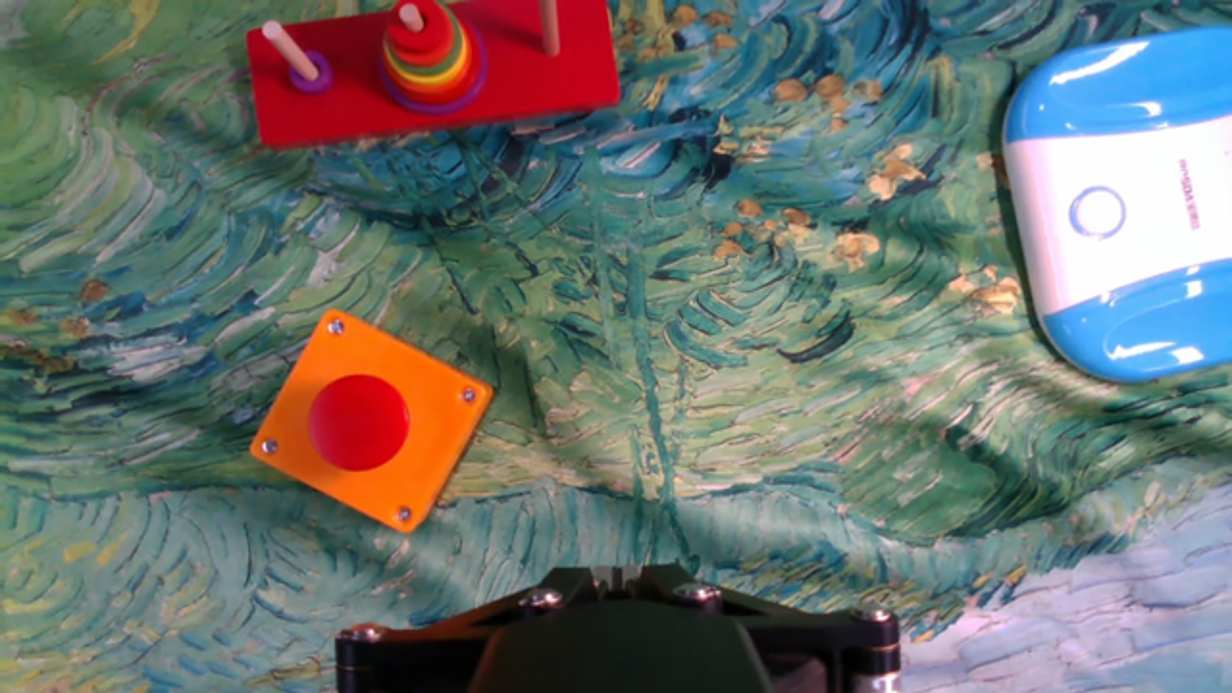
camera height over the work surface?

It's 44.5 centimetres up.

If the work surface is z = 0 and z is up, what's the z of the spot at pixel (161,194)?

Its height is 0.0 centimetres.

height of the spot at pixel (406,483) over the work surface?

It's 6.2 centimetres up.

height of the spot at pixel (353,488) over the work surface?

Its height is 6.4 centimetres.

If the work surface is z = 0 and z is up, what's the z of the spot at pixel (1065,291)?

It's 2.1 centimetres up.

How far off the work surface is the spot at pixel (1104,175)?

Its height is 2.8 centimetres.

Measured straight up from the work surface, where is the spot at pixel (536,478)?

It's 0.0 centimetres up.

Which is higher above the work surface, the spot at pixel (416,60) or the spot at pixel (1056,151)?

It's the spot at pixel (416,60).

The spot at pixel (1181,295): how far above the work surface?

Its height is 2.7 centimetres.

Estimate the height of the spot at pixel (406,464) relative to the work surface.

It's 6.4 centimetres up.

